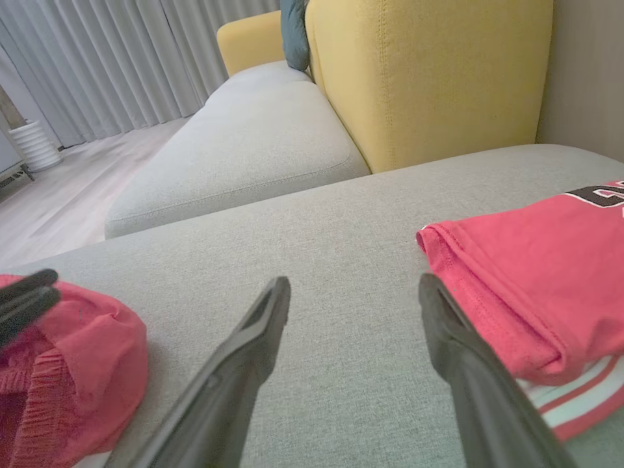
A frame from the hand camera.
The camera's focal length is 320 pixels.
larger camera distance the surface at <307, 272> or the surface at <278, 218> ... the surface at <278, 218>
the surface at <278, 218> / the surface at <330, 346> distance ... 21.1 cm
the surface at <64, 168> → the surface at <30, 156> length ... 34.4 cm
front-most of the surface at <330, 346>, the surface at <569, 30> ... the surface at <330, 346>
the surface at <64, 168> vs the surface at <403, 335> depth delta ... 267.4 cm
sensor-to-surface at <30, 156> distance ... 293.6 cm
